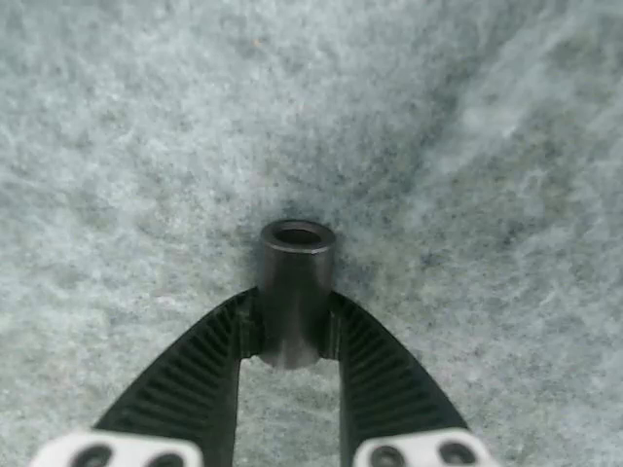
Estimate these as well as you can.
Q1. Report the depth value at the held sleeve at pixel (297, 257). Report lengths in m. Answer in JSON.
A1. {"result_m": 0.099}

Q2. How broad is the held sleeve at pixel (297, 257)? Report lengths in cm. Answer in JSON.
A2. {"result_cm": 1.7}

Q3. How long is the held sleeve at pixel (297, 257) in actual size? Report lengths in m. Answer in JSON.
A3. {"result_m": 0.038}

